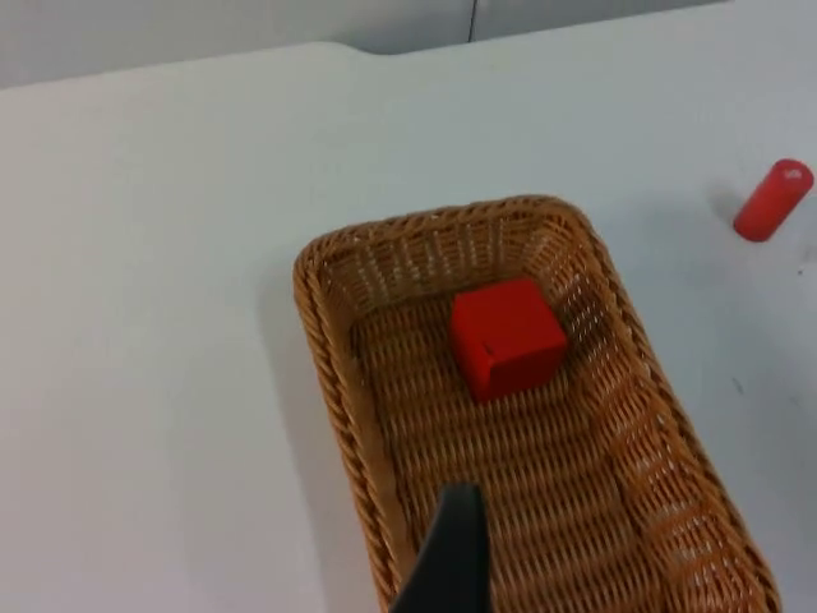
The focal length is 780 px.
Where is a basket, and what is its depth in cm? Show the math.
Pixel: (307, 293)
Edges: (348, 478), (672, 389)
Span in pixels = sqrt((672 - 348)**2 + (478 - 389)**2) = 336 px
True span ~ 18.7 cm
Depth = focal length * true span / span in pixels = 780 * 18.7 / 336 = 43.4 cm
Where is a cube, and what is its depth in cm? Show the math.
Pixel: (508, 337)
Edges: (492, 283), (524, 391)
Span in pixels = sqrt((524 - 492)**2 + (391 - 283)**2) = 113 px
True span ~ 7.0 cm
Depth = focal length * true span / span in pixels = 780 * 7.0 / 113 = 48.3 cm
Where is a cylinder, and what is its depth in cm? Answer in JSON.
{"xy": [771, 201], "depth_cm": 54.0}
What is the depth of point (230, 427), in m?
0.471
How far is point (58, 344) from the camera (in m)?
0.493
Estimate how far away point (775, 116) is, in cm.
64.5
